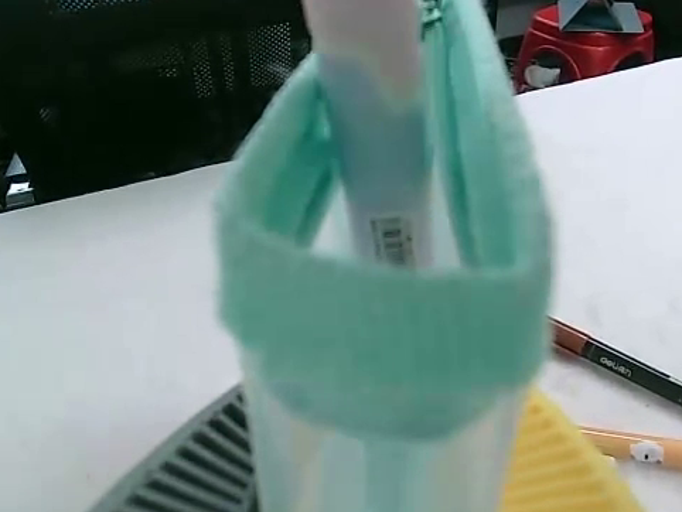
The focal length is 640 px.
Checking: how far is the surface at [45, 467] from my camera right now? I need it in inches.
11.3 in
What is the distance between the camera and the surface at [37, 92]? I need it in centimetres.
56.9 cm
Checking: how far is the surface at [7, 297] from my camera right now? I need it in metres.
0.379 m
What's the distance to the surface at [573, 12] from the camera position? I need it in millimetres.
1755 mm
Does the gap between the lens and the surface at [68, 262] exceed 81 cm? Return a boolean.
False
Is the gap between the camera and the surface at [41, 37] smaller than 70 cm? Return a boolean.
True
